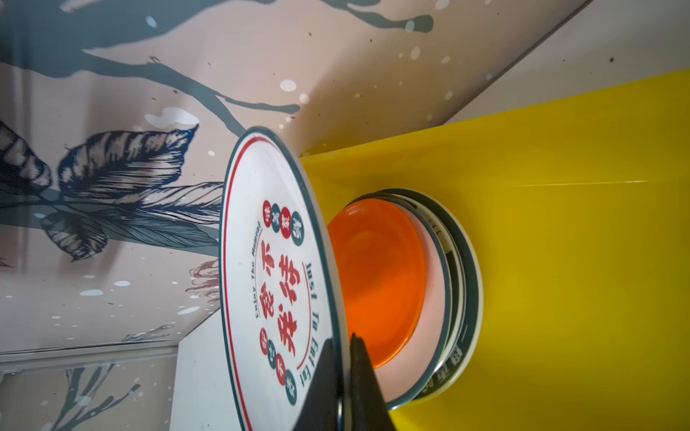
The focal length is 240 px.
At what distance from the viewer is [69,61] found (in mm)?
187

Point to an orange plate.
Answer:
[377,279]

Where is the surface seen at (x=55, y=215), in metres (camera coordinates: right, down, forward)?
(-0.358, 0.003, 0.301)

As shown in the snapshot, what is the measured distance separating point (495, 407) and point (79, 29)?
0.404 m

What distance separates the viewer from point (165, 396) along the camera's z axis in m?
0.727

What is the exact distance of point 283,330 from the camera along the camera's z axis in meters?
0.157

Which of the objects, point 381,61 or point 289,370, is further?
point 381,61

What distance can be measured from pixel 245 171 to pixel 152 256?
1.197ft

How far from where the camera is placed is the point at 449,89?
10.66 inches

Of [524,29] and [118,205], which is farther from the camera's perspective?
[118,205]

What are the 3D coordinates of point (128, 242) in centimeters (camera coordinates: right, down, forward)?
(-33.0, 4.4, 37.3)

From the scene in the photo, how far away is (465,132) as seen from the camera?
15.8 centimetres

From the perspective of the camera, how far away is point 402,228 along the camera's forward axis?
211 mm

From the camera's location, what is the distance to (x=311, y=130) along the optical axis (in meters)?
0.281

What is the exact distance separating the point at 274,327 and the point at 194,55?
213mm

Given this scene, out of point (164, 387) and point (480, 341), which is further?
point (164, 387)

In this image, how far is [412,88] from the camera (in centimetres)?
26.2

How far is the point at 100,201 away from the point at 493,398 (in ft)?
1.504
